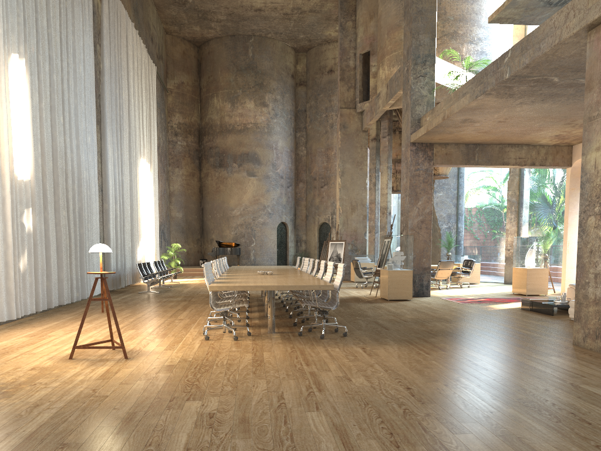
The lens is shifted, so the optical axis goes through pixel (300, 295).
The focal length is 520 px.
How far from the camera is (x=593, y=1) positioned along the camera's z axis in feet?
20.3

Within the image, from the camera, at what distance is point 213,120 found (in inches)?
1018

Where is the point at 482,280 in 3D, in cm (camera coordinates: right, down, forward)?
(1119, -88, 3166)

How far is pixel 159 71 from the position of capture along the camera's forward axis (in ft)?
76.0

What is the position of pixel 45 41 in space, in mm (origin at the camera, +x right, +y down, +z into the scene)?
(-4852, -4817, 9814)

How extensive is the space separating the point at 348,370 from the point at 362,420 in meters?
1.50

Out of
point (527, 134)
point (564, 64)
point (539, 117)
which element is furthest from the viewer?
point (527, 134)

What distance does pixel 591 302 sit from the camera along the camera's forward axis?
6254 millimetres

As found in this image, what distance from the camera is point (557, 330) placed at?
7738mm

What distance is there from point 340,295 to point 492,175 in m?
28.6

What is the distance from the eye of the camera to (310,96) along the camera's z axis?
27.1 metres

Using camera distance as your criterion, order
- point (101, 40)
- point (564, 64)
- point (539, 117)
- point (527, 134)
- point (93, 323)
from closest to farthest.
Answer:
point (564, 64) < point (93, 323) < point (539, 117) < point (527, 134) < point (101, 40)

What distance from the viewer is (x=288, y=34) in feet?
82.1

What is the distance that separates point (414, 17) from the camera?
41.1 ft

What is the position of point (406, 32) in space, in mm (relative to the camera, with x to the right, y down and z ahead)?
(2671, -6636, 13007)

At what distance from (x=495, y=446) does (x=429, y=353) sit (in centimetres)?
287

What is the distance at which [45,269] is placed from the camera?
9634mm

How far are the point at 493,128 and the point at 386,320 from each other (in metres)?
5.50

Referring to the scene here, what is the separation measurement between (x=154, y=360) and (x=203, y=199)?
2238 cm

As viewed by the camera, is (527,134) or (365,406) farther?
(527,134)

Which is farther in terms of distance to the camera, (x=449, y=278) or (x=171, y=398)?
(x=449, y=278)

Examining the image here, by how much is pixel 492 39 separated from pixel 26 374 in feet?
52.9

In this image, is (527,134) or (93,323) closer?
(93,323)
